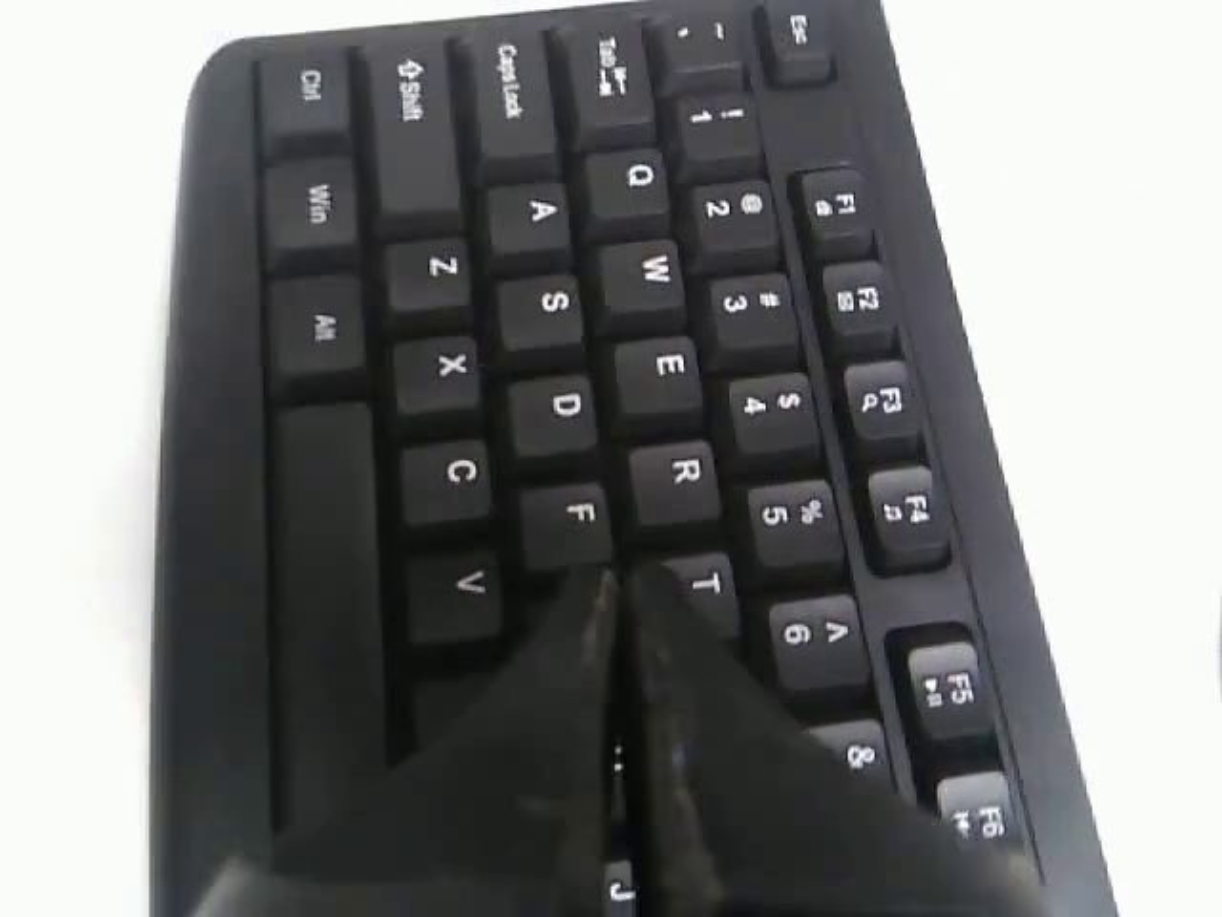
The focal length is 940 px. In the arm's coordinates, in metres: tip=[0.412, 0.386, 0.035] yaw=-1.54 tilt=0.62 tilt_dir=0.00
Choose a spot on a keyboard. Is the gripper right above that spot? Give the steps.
Keyboard: at (554, 291)
Spot straight below the gripper: (610, 681)
Gap right in the picture: about -0.011 m
Gap up in the picture: about 0.066 m
Picture right, in the arm's axes = (cos(yaw), sin(yaw)) = (cos(-1.54), sin(-1.54)) = (0.031, -1.000)
Picture up, in the arm's axes = (-sin(yaw), cos(yaw)) = (1.000, 0.031)
Move = gap right * picture right + gap up * picture up = -0.011 * (0.031, -1.000) + 0.066 * (1.000, 0.031) = (0.066, 0.013) m
Goal = tip + move = (0.412, 0.386) + (0.066, 0.013) = (0.478, 0.399) m
Distance to move = sqrt(0.066^2 + 0.013^2) = 0.067 m
Lined up (within 0.02 m)? 0.067 >= 0.02, so no
